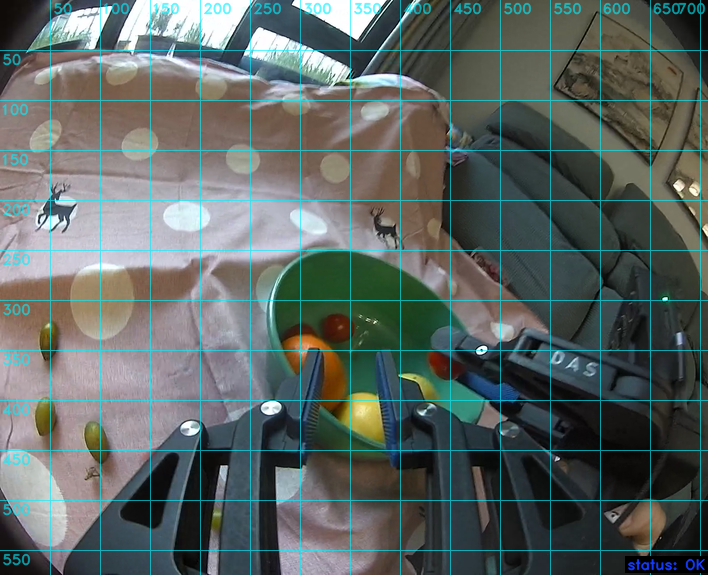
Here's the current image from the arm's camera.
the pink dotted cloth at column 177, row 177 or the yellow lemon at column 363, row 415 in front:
The yellow lemon
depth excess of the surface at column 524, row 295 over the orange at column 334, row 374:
0.41 metres
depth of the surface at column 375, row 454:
0.15 metres
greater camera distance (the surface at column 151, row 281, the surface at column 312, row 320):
The surface at column 312, row 320
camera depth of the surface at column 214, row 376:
0.17 metres
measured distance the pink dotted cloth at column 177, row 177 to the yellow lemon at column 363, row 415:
0.41 metres
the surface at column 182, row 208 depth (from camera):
0.30 metres
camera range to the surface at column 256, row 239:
0.33 metres
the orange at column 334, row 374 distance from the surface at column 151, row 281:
0.18 metres
